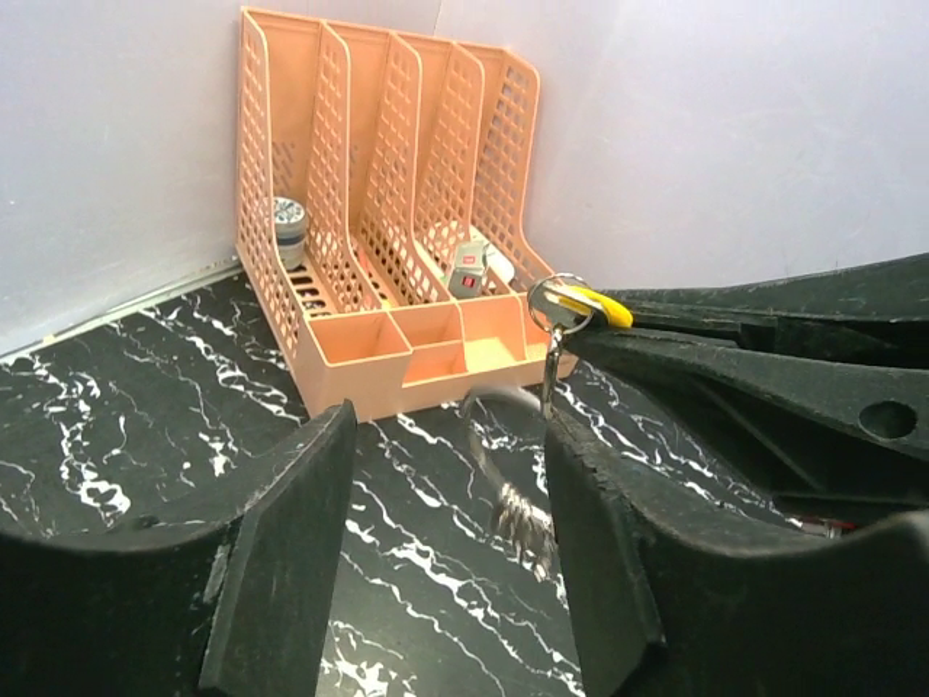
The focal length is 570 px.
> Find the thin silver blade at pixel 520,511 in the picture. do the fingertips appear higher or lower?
The fingertips are higher in the picture.
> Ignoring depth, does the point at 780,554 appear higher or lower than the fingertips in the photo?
The point at 780,554 is lower in the photo.
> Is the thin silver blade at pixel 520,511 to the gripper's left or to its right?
It's right for the thin silver blade at pixel 520,511.
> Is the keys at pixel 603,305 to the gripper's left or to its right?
It's right for the keys at pixel 603,305.
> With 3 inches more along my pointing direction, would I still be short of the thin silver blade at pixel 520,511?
Yes
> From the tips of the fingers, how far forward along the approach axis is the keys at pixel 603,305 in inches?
Roughly 1.0 inches ahead of the tips.
